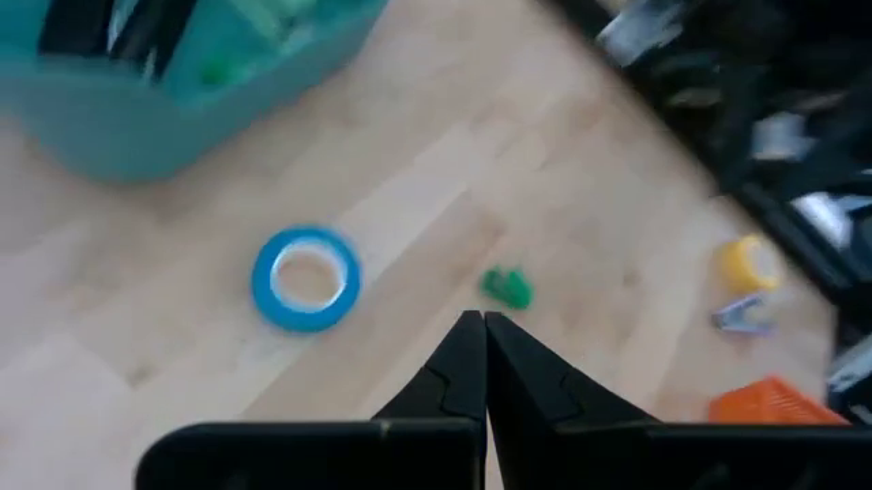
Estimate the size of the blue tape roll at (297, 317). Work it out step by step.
Physical span ≈ 6.3 cm
Opposite edges: (266, 318), (343, 241)
Span in the image = √((343 − 266)² + (318 − 241)²) = 109 px
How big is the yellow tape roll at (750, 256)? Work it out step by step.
Physical span ≈ 5.7 cm
Opposite edges: (746, 237), (755, 291)
Span in the image = √((755 − 746)² + (291 − 237)²) = 55 px
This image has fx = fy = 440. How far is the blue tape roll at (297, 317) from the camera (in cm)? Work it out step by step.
Distance from the camera = focal length × physical span ÷ span in the image = 440 × 6.3 ÷ 109 = 25.4 cm
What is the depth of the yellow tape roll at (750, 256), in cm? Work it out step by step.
Distance from the camera = focal length × physical span ÷ span in the image = 440 × 5.7 ÷ 55 = 45.6 cm
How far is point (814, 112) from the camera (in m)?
0.261
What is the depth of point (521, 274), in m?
0.325
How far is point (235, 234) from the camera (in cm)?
27.3
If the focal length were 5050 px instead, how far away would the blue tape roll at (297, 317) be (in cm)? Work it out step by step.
Distance from the camera = focal length × physical span ÷ span in the image = 5050 × 6.3 ÷ 109 = 291.9 cm
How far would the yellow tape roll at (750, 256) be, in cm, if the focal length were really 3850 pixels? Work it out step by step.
Distance from the camera = focal length × physical span ÷ span in the image = 3850 × 5.7 ÷ 55 = 399.0 cm
